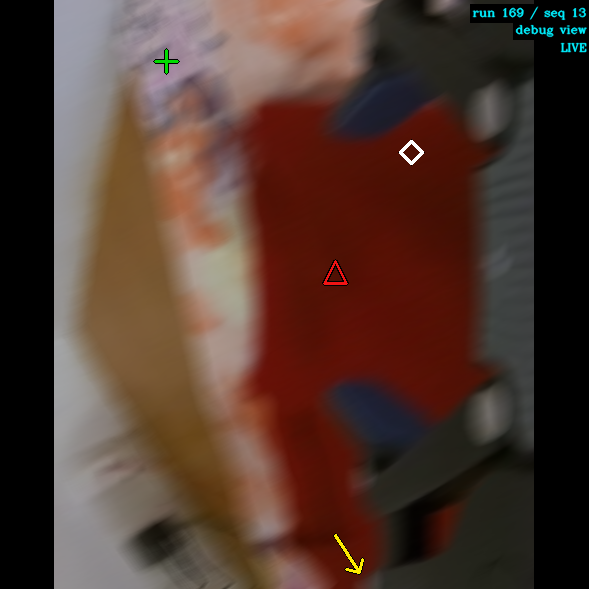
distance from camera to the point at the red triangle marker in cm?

approximately 25 centimetres

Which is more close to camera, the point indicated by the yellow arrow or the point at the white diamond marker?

the point at the white diamond marker

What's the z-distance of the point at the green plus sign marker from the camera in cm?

approximately 31 centimetres

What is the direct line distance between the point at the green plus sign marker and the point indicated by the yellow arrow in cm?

approximately 38 centimetres

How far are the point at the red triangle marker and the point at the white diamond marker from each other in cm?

approximately 8 centimetres

